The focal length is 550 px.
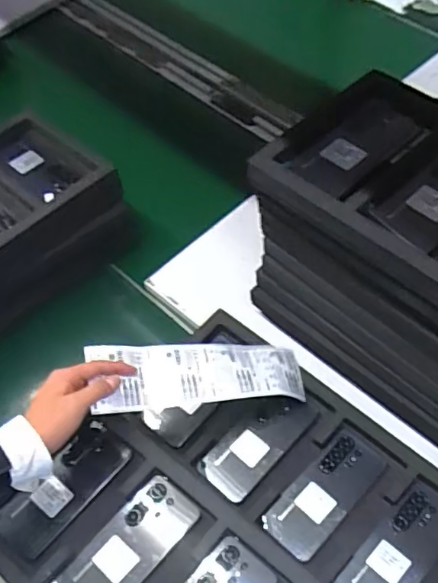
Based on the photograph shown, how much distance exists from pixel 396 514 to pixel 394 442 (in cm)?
9.2

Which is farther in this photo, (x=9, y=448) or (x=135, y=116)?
(x=135, y=116)

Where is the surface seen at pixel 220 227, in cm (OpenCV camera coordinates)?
(0.4, -10.0, 95.2)

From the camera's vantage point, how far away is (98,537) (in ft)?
1.963

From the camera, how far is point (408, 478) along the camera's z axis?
2.084 feet

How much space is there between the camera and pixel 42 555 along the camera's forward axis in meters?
0.593

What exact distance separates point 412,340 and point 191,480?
0.307 metres

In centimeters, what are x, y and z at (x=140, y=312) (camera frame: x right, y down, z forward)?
(-12.9, 4.1, 92.0)

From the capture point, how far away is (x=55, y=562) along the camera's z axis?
1.910ft

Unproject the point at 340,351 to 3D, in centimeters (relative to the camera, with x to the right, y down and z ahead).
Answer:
(16.7, 8.5, 73.9)

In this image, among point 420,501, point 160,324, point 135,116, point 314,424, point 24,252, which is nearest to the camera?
point 420,501

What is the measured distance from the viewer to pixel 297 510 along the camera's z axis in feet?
2.126

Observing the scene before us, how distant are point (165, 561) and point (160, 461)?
0.117 metres

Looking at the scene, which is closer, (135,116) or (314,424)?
(314,424)

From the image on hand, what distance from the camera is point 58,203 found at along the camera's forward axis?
2.758 ft

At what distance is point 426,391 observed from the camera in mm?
645

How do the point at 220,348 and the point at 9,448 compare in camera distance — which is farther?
the point at 220,348

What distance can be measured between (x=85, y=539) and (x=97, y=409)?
0.150m

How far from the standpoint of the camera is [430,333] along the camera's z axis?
1.899 feet

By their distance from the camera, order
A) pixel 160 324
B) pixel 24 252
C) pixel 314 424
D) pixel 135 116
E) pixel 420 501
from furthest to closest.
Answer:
pixel 135 116 > pixel 160 324 > pixel 24 252 > pixel 314 424 > pixel 420 501

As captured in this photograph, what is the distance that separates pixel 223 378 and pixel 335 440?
0.554 feet

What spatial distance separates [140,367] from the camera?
26.23 inches

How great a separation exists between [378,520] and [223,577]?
0.203 meters
